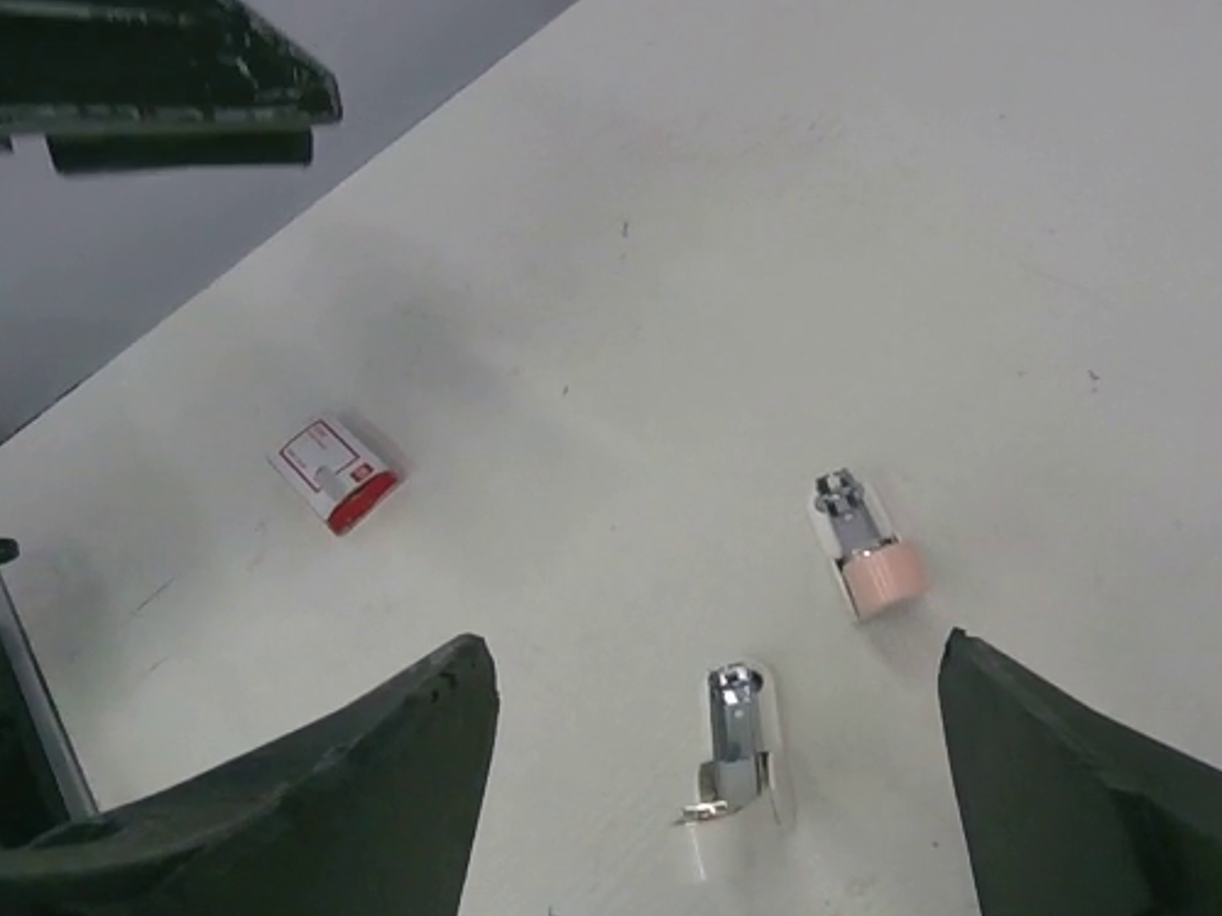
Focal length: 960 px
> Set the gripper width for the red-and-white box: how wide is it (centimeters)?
3.7 centimetres
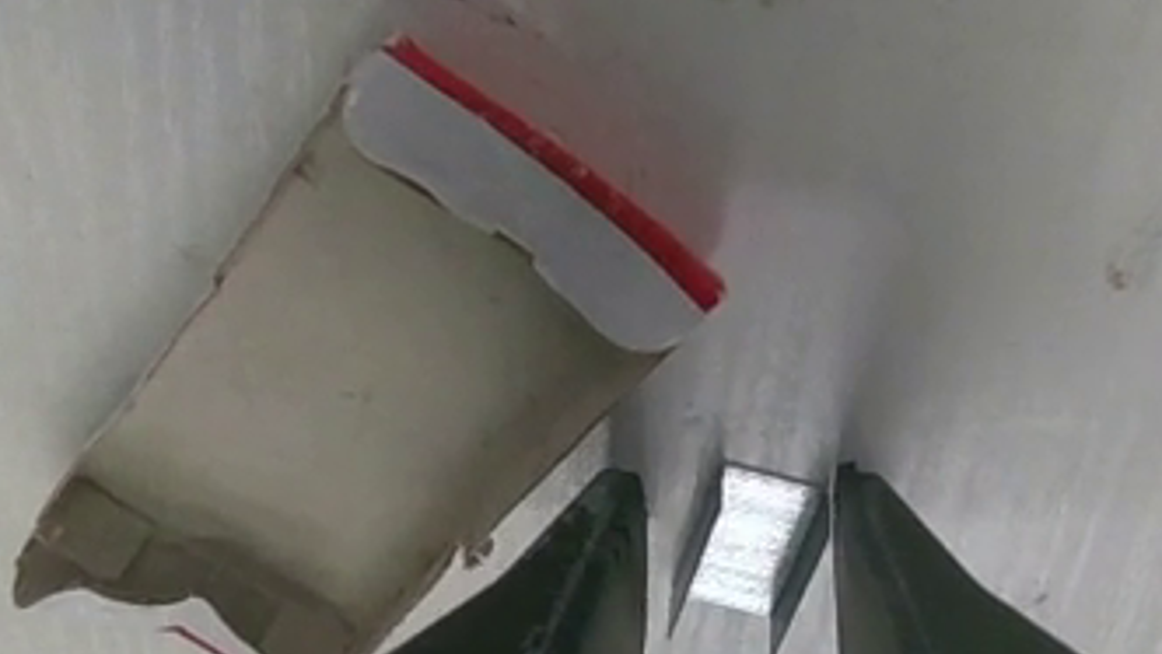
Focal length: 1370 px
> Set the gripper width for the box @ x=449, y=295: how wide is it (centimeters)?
3.8 centimetres
